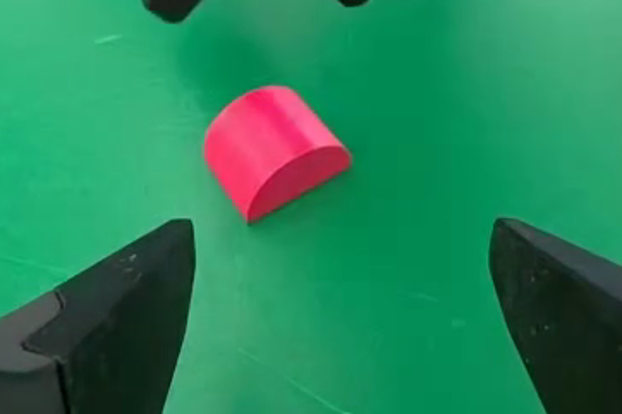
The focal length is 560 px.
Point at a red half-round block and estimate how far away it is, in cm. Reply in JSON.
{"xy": [274, 152], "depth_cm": 15.7}
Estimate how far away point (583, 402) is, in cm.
7.8
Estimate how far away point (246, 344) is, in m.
0.146
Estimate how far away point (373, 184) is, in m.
0.174
